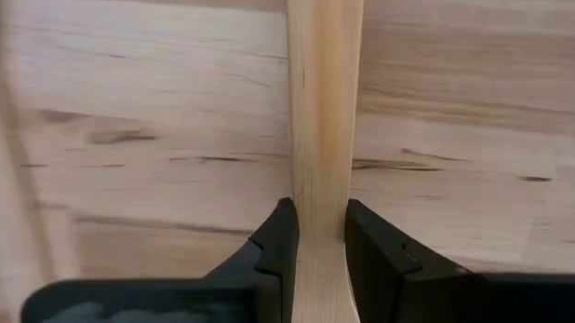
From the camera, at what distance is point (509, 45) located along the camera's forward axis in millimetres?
97

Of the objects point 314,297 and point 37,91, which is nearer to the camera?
point 314,297

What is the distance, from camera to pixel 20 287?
0.531 ft

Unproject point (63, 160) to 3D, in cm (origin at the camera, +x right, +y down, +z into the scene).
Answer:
(-10.1, 0.0, 13.6)

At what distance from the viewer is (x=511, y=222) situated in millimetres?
113

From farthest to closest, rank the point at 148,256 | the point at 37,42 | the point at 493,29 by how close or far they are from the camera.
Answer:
1. the point at 148,256
2. the point at 37,42
3. the point at 493,29

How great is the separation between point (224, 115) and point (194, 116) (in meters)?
0.012

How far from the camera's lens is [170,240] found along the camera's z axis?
0.460 feet

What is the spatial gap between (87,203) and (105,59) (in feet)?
0.221

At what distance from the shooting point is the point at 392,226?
0.080 metres

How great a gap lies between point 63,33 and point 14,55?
0.084 ft

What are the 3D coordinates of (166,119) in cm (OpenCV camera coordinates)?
(-4.9, -1.7, 12.3)

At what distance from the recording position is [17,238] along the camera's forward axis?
0.494ft

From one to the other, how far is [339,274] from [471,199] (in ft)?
0.194

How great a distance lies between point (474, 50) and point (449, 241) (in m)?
0.073

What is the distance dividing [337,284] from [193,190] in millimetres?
70

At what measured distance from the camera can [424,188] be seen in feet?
0.377

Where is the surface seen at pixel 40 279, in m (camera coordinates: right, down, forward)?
(-0.129, 0.061, 0.158)

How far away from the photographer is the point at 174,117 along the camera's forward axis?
122 mm

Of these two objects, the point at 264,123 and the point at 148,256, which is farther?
the point at 148,256

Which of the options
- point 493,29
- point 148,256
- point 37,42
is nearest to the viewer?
point 493,29

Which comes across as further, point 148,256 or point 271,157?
point 148,256

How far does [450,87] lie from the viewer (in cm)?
10.3
